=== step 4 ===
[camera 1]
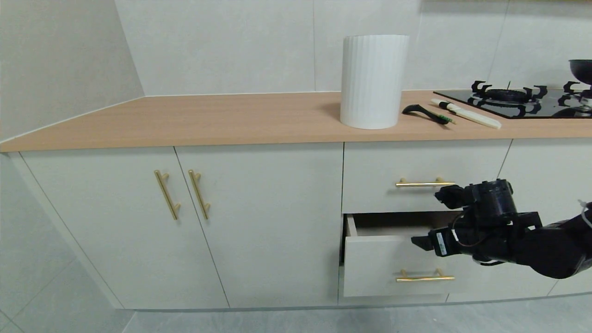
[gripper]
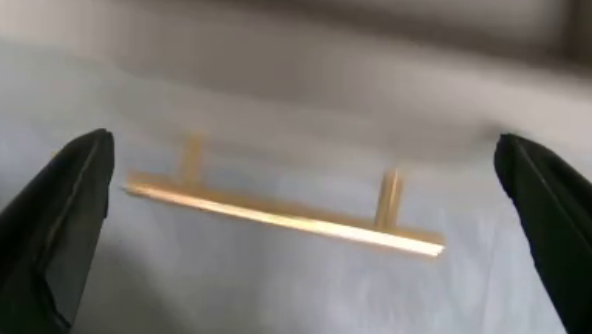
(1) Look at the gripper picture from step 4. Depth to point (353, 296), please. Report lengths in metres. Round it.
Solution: Depth: 0.65 m.
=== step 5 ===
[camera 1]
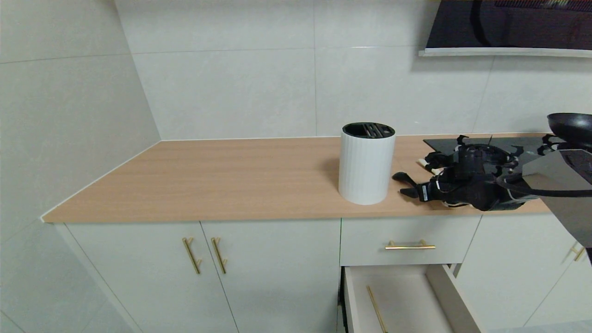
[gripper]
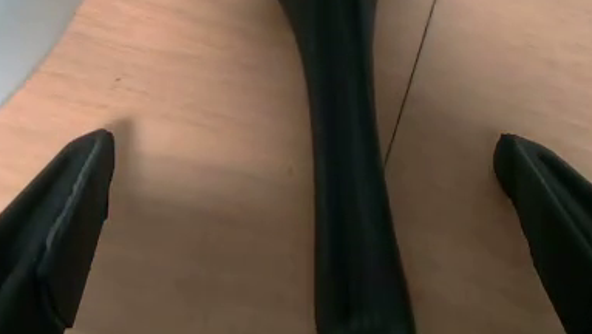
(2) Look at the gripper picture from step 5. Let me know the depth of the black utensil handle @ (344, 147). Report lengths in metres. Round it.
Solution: I'd say 0.13 m.
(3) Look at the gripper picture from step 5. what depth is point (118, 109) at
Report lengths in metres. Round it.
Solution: I'd say 0.15 m.
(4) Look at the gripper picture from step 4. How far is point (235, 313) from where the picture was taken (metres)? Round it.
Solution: The depth is 0.65 m.
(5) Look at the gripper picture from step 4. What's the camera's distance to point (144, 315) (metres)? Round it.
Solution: Its depth is about 0.64 m.
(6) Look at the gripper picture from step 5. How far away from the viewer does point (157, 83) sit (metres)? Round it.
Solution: 0.15 m.
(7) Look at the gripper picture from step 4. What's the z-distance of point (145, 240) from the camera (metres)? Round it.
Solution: Around 0.65 m.
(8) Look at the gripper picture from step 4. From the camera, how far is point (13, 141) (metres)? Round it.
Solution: About 0.66 m.
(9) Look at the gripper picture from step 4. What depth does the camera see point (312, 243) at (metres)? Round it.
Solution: It's about 0.65 m away.
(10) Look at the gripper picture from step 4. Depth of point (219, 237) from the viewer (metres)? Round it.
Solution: I'd estimate 0.65 m.
